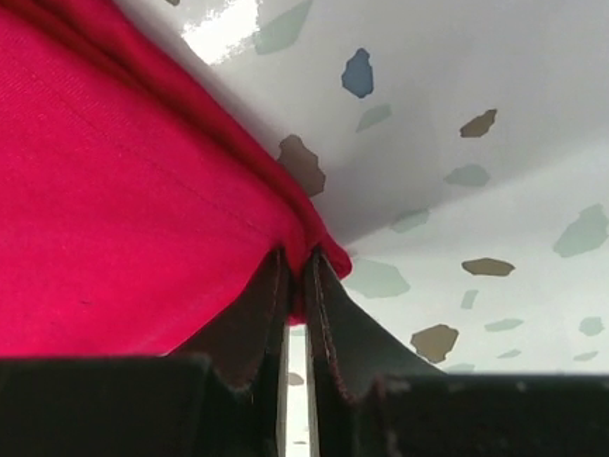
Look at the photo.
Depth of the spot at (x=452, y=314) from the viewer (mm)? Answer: 173 millimeters
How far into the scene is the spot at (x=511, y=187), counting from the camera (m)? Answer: 0.128 meters
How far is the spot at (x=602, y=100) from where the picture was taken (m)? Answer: 0.107 meters
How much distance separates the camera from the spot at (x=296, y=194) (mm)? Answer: 133 millimeters
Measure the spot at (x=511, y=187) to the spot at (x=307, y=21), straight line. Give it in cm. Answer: 6.2 centimeters
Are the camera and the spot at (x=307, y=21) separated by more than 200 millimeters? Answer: No
